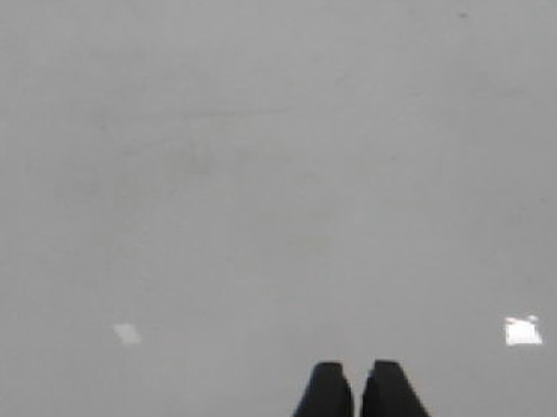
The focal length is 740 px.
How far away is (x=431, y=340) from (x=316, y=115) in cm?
5.6

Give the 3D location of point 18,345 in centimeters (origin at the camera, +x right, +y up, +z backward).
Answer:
(-6.0, -3.2, -18.2)

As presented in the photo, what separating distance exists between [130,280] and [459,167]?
0.080 m

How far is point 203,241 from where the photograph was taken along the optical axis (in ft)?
0.565

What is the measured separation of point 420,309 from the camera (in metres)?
0.158

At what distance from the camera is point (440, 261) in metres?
0.158

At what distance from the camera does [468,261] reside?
15.7 centimetres

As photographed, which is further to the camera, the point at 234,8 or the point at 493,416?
the point at 234,8

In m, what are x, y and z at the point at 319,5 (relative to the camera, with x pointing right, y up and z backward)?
(0.009, 0.046, -0.169)

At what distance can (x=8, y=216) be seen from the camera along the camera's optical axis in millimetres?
185

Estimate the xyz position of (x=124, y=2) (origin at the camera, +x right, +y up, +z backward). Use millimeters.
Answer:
(-36, 49, -181)

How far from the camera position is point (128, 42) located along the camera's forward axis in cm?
18.0

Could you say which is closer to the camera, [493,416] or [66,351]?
[493,416]

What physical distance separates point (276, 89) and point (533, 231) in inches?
2.58

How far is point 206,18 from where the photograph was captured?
0.176 meters

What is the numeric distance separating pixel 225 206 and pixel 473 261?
2.25 inches

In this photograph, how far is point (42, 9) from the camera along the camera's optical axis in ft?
0.611

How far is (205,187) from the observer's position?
6.82 inches

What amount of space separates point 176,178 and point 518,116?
0.257ft

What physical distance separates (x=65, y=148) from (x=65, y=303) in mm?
36

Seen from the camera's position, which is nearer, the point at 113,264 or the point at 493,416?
the point at 493,416
